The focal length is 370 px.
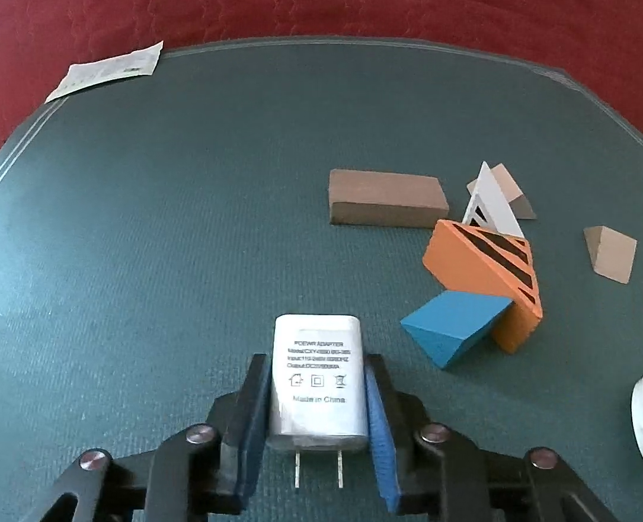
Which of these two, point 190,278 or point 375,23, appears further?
point 375,23

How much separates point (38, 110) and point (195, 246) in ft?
1.129

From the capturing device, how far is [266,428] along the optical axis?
0.096 meters

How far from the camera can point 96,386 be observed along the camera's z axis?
0.399ft

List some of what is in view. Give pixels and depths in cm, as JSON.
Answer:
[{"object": "orange striped wedge", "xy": [485, 274], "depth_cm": 13.5}, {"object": "white wedge", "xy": [490, 197], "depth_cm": 15.0}, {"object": "paper slip", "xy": [105, 71], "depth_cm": 34.6}, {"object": "white power adapter", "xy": [319, 380], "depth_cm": 10.5}, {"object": "brown brick", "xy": [387, 200], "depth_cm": 17.8}]

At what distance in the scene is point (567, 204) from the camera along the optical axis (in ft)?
0.698

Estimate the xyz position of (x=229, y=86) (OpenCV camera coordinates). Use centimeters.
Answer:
(-8.5, -16.2, 30.5)

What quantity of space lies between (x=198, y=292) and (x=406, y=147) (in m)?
0.171

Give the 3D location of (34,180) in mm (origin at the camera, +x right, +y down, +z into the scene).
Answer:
(-222, -64, 215)

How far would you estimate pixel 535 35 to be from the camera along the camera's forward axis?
1.558 ft

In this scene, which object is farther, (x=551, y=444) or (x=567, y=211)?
(x=567, y=211)

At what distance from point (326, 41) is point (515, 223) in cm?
37.3

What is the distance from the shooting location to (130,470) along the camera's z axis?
2.55 inches

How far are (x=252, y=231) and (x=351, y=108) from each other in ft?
0.512

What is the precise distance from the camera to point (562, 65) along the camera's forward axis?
51.7 cm

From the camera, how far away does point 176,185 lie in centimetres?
20.6

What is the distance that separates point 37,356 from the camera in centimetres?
12.7

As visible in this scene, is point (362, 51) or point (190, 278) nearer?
point (190, 278)
